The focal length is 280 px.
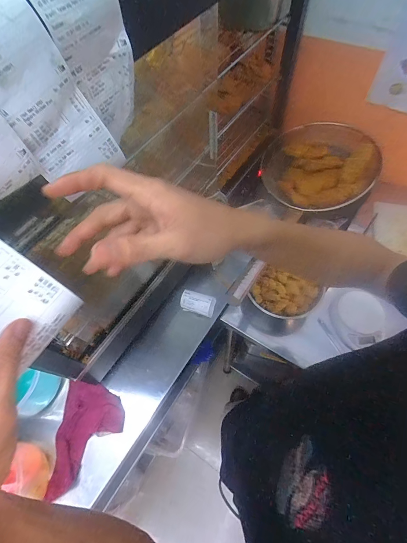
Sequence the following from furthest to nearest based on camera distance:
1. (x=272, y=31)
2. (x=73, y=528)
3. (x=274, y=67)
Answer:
(x=274, y=67) > (x=272, y=31) > (x=73, y=528)

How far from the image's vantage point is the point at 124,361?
0.748 metres

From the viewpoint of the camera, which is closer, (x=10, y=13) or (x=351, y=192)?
(x=10, y=13)

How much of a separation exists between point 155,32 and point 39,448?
90.7cm

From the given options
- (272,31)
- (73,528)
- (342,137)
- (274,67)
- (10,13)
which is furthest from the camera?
(342,137)

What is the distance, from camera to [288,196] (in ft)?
2.721

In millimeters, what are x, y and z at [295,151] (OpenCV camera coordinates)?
(277, -361, 845)

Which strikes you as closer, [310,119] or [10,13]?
[10,13]

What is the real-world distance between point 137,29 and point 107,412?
2.695ft

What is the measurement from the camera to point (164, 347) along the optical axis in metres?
0.772

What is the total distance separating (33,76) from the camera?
224 millimetres

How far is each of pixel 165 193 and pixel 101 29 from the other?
0.170m

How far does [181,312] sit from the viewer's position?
2.532 feet

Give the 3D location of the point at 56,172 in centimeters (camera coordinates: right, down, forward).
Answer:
(-14.4, -9.7, 27.4)

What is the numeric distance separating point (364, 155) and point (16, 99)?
35.78 inches

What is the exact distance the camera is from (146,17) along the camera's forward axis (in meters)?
0.490

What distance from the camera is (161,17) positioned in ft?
1.581

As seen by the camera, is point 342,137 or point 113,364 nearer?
point 113,364

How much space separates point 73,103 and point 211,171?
2.023 feet

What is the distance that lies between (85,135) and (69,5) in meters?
0.095

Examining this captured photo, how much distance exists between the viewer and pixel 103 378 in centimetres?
71.7

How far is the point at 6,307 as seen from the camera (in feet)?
0.666

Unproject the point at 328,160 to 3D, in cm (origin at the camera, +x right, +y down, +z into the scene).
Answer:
(38.1, -33.7, 85.2)
